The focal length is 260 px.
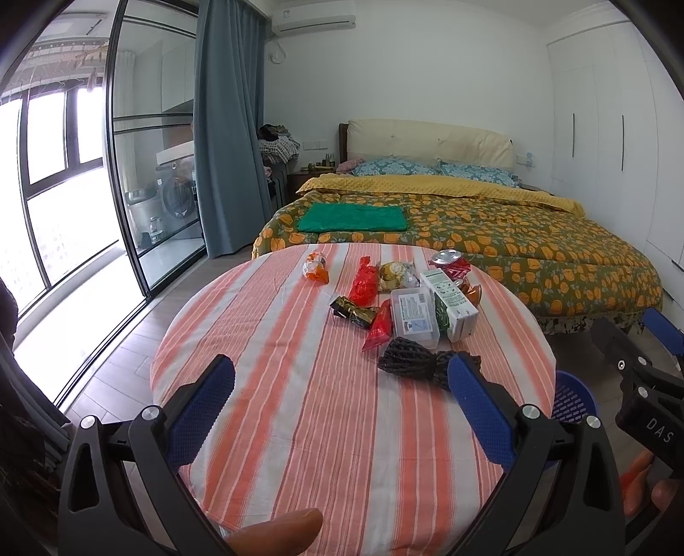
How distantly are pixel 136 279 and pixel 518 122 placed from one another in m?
3.62

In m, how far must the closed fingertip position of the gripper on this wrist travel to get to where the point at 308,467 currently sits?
0.17

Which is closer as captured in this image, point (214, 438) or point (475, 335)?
point (214, 438)

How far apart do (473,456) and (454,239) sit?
24.37 inches

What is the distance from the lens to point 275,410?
274mm

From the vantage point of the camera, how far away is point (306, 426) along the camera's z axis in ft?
0.84

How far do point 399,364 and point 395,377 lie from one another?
0.03 m

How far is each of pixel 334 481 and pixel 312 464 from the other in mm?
29

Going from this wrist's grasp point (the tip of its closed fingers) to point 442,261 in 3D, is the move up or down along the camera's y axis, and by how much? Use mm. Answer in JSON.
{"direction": "up", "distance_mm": 88}

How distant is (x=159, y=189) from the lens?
2.13m

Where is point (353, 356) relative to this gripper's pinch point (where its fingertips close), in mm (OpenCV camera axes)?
(17, 62, 222)

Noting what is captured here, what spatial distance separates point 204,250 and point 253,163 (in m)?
0.82

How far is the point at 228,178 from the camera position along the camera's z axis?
1.69m

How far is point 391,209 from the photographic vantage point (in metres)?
0.95

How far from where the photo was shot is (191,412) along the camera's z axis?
70 millimetres

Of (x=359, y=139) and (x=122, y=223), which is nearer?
(x=122, y=223)

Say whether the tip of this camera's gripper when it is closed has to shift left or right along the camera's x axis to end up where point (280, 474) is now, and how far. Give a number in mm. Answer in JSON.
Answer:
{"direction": "left", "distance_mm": 60}

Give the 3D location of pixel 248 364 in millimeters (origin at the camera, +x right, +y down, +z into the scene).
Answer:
(-130, 108, 340)

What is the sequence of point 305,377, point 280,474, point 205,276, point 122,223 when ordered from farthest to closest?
point 205,276 → point 122,223 → point 305,377 → point 280,474

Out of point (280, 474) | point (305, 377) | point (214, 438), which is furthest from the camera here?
point (305, 377)

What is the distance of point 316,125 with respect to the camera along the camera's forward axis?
7.594 ft

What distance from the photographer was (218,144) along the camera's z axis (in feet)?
4.95

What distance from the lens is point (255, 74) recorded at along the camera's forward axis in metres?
1.91

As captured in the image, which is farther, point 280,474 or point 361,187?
point 361,187

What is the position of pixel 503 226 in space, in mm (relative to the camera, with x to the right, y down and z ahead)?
(604, -226, 826)

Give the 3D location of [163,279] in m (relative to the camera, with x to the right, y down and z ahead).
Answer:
(-1.234, -0.050, 1.515)

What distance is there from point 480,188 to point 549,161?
1.87 meters
